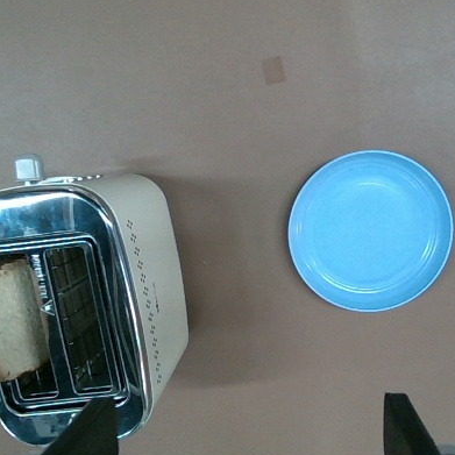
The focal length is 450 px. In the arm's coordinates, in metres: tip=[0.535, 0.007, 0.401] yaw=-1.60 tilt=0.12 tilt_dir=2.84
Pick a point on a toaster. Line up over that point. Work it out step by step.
Toaster: at (93, 234)
Spot straight below the gripper: (283, 217)
Gap right in the image ≈ -0.158 m
Gap up in the image ≈ 0.018 m (as if seen from straight overhead; perspective puts the point's pixel below the landing spot)
Image right, in the arm's axes = (cos(yaw), sin(yaw)) = (cos(-1.60), sin(-1.60)) = (-0.029, -1.000)
Image up, in the arm's axes = (-sin(yaw), cos(yaw)) = (1.000, -0.029)
Move = gap right · image right + gap up · image up = -0.158 · (-0.029, -1.000) + 0.018 · (1.000, -0.029) = (0.023, 0.157) m
Goal = tip + move = (0.535, 0.007) + (0.023, 0.157) = (0.558, 0.164) m
Length of the move = √(0.023² + 0.157²) = 0.159 m
Lined up already (within 0.02 m)? 0.159 ≥ 0.02, so no
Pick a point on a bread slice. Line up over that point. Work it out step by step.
Bread slice: at (2, 324)
Spot straight below the gripper: (283, 217)
Gap right in the image ≈ -0.233 m
Gap up in the image ≈ -0.053 m
Image right, in the arm's axes = (cos(yaw), sin(yaw)) = (cos(-1.60), sin(-1.60)) = (-0.029, -1.000)
Image up, in the arm's axes = (-sin(yaw), cos(yaw)) = (1.000, -0.029)
Move = gap right · image right + gap up · image up = -0.233 · (-0.029, -1.000) + (-0.053) · (1.000, -0.029) = (-0.046, 0.235) m
Goal = tip + move = (0.535, 0.007) + (-0.046, 0.235) = (0.489, 0.242) m
Length of the move = √((-0.046)² + 0.235²) = 0.239 m
Lined up already (within 0.02 m)? 0.239 ≥ 0.02, so no
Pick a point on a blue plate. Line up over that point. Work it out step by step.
Blue plate: at (369, 222)
Spot straight below the gripper: (283, 217)
Gap right in the image ≈ 0.106 m
Gap up in the image ≈ -0.007 m
Image right, in the arm's axes = (cos(yaw), sin(yaw)) = (cos(-1.60), sin(-1.60)) = (-0.029, -1.000)
Image up, in the arm's axes = (-sin(yaw), cos(yaw)) = (1.000, -0.029)
Move = gap right · image right + gap up · image up = 0.106 · (-0.029, -1.000) + (-0.007) · (1.000, -0.029) = (-0.010, -0.106) m
Goal = tip + move = (0.535, 0.007) + (-0.010, -0.106) = (0.525, -0.099) m
Length of the move = √((-0.010)² + (-0.106)²) = 0.106 m
Lined up already (within 0.02 m)? 0.106 ≥ 0.02, so no
